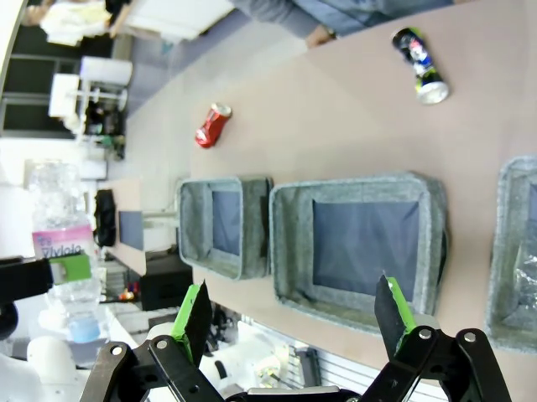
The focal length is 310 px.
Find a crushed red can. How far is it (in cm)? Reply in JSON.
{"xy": [207, 134], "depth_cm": 78.1}
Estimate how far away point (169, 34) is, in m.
2.71
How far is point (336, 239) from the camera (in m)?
0.53
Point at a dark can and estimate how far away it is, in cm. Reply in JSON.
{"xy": [431, 88], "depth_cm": 34.9}
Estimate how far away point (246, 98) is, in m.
0.73
